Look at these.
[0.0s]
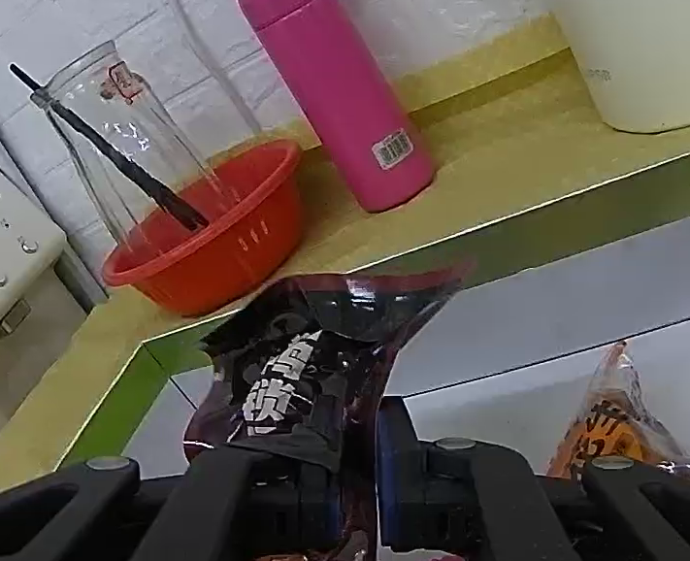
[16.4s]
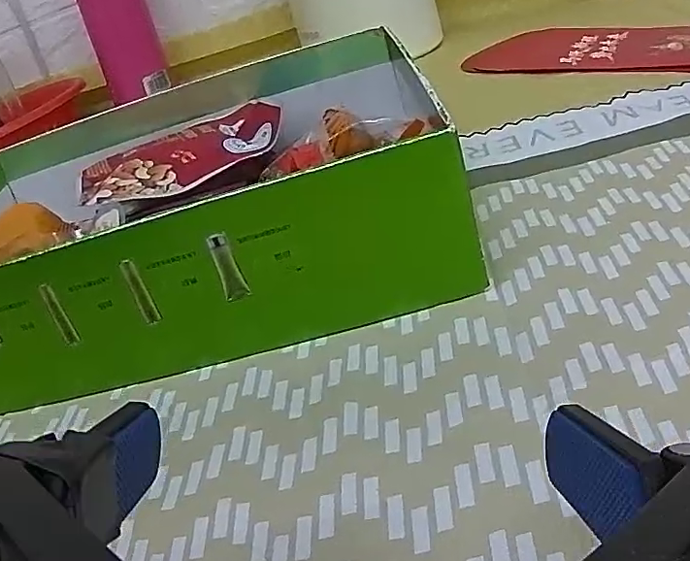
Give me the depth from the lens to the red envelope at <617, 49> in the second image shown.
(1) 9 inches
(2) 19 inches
(2)

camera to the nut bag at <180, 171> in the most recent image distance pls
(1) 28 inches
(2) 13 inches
(2)

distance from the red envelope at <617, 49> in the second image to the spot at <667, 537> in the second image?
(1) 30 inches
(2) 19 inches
(2)

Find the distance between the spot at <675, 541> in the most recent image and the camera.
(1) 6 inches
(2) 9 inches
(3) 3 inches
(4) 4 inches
(3)

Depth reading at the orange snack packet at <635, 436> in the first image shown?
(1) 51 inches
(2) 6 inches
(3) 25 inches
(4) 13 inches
(2)

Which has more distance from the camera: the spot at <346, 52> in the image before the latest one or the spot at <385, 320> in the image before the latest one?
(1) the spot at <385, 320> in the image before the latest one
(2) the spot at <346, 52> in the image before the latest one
(2)

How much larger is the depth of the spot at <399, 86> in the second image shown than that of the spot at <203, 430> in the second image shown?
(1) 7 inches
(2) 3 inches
(1)

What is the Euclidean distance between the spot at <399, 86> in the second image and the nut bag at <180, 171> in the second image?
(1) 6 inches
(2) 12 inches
(1)

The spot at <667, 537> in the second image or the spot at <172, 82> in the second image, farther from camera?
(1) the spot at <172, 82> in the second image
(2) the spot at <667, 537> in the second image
(1)

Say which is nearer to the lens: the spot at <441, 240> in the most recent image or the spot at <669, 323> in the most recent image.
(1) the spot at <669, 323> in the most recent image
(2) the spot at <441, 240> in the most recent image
(1)

